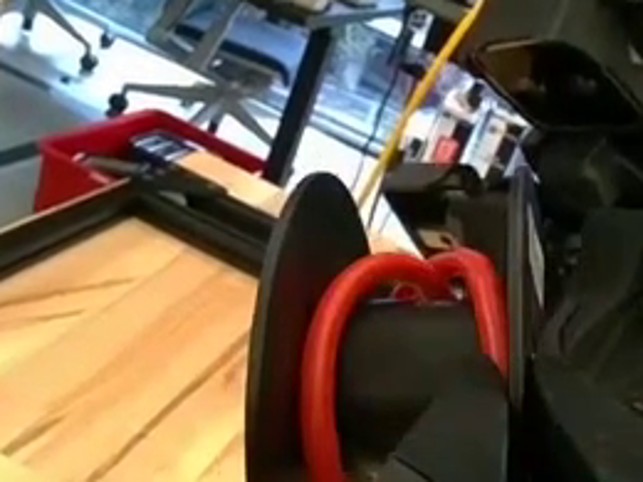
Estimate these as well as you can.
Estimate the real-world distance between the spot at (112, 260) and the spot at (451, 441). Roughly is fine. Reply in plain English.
Straight line: 550mm.
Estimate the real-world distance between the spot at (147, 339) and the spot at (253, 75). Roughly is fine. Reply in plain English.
Straight line: 2399mm.
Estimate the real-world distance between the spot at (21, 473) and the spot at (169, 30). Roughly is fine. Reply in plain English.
Straight line: 2582mm.
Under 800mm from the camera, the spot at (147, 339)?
Yes
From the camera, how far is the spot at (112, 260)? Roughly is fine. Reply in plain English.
It's roughly 601mm from the lens.
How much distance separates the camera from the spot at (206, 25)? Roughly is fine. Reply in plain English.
I'd estimate 2807mm.
